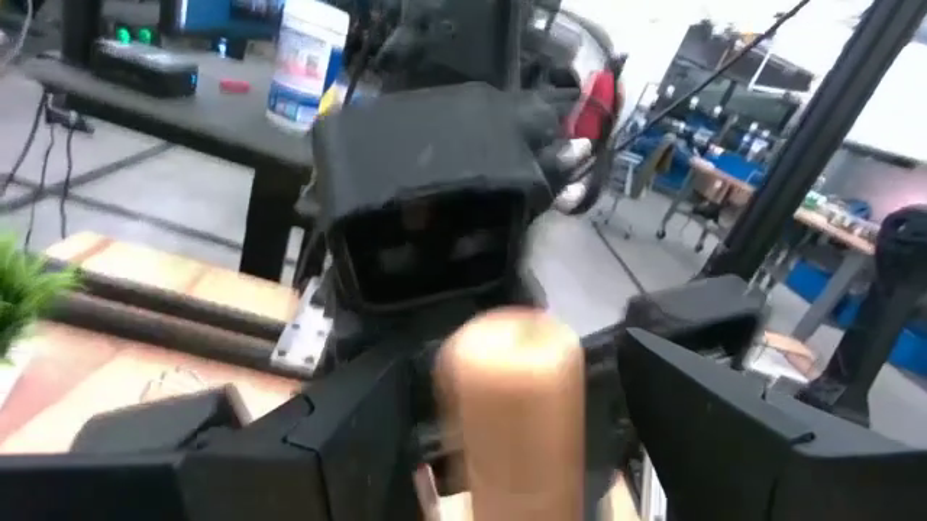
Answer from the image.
Operator: How far is it from the fingertips to the wooden handle located at x=510, y=375, in millimeters? Roughly is fine.
Robot: ~25 mm.
